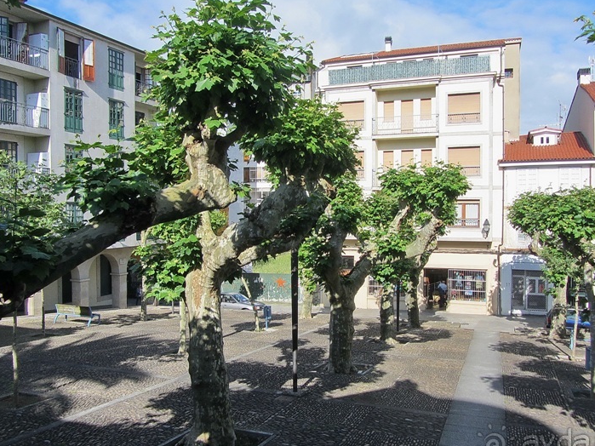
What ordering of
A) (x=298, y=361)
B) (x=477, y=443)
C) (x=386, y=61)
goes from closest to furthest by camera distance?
(x=477, y=443) → (x=298, y=361) → (x=386, y=61)

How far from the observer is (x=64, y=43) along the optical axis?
28044mm

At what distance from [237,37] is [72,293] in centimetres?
2557

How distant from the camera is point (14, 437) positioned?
9.52 m

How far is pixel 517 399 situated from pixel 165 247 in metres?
10.3

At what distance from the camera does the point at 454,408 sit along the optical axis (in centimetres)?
1166

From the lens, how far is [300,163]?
10678 mm

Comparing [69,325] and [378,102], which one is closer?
[69,325]

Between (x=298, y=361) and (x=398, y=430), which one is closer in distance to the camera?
(x=398, y=430)

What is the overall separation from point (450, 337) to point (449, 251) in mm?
10144

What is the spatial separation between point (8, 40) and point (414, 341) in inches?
928

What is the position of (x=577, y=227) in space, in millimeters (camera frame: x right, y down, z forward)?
(7559, 125, 14142)

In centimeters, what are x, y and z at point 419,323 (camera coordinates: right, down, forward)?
(575, 472, 2484)

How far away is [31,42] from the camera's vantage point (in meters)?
26.9

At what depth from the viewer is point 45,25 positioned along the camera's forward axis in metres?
27.1

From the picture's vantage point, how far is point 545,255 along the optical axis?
823 inches

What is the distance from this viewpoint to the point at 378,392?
42.2 feet

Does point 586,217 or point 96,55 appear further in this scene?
point 96,55

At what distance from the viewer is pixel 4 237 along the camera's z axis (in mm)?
4570

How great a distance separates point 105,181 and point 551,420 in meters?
9.97

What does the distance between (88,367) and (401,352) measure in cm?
1008

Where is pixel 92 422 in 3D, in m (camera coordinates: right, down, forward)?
(-3.99, 3.88, 10.35)

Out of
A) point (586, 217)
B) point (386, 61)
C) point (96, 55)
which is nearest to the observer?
point (586, 217)
